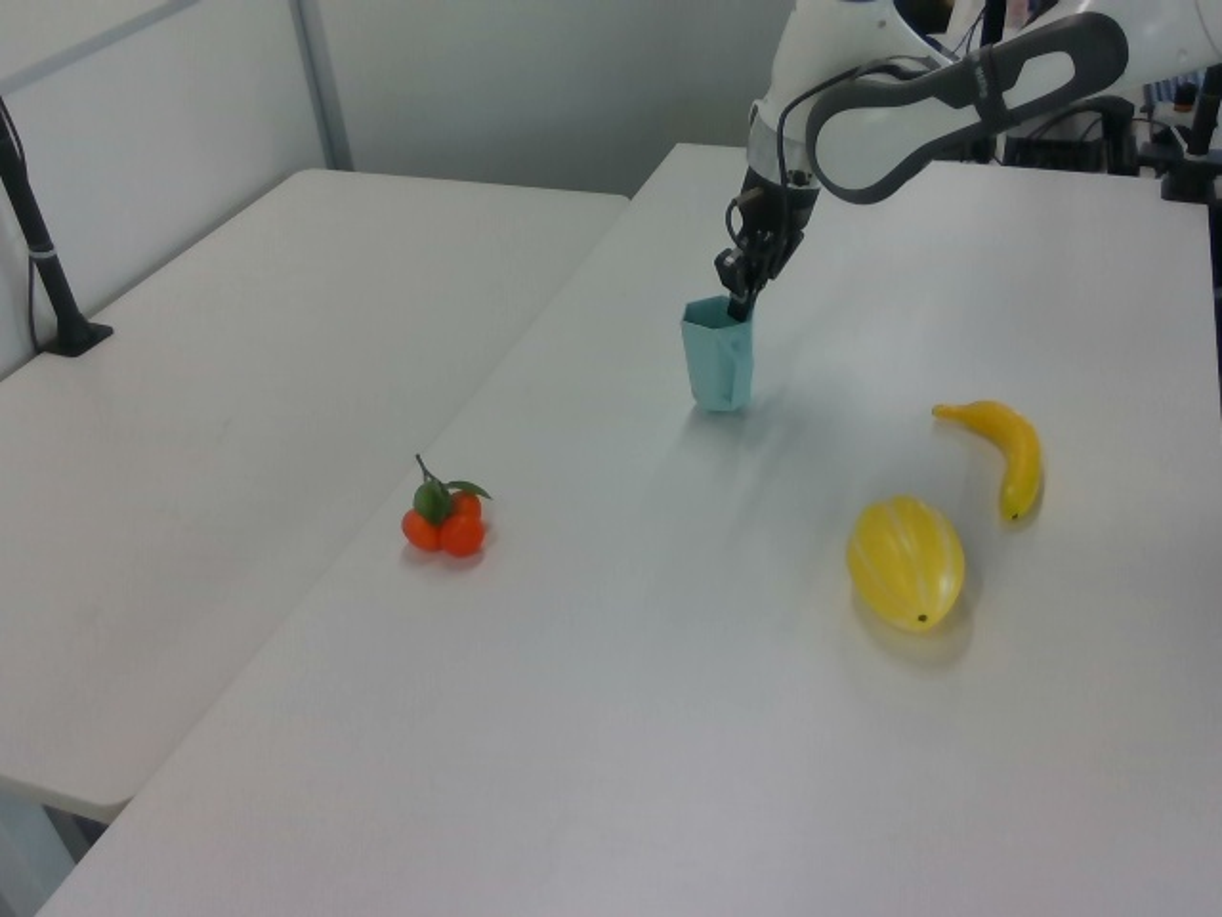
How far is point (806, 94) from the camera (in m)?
1.04
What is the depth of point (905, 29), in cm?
101.1
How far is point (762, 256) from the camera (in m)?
1.18
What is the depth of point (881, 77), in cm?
96.8
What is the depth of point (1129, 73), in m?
0.86
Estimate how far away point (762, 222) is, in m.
1.14
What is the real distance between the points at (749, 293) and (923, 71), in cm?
30.1
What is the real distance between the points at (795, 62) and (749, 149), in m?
0.11
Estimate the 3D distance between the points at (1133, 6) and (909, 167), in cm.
19.3
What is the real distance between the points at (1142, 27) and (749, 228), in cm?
40.4
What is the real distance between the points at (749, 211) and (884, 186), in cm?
20.2
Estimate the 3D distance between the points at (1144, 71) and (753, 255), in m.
0.41
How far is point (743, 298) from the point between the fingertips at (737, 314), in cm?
3.3
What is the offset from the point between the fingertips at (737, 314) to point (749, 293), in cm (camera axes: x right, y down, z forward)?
0.7, -1.7, -4.2
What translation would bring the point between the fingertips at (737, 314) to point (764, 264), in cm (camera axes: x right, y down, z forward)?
2.0, -4.2, -6.9
